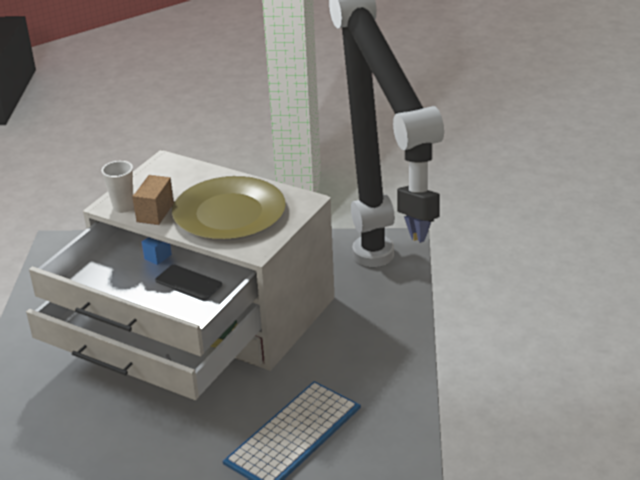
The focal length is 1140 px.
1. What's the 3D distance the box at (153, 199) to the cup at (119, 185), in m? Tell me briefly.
Measured in 3D, the distance from the box at (153, 199) to the cup at (119, 185) is 0.10 meters.
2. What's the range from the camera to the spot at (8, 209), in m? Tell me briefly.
The z-distance from the camera to the spot at (8, 209) is 4.70 meters.
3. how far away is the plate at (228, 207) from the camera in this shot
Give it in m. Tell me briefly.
The plate at (228, 207) is at a depth of 2.60 meters.
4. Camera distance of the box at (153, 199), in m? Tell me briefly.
The estimated depth of the box at (153, 199) from the camera is 2.52 meters.
